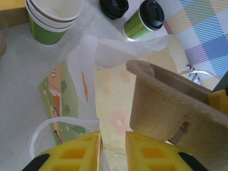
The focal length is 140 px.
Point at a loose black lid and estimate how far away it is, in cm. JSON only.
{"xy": [114, 6], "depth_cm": 40.8}
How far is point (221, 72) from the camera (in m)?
0.633
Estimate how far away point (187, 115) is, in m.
0.066
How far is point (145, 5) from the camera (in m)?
0.377
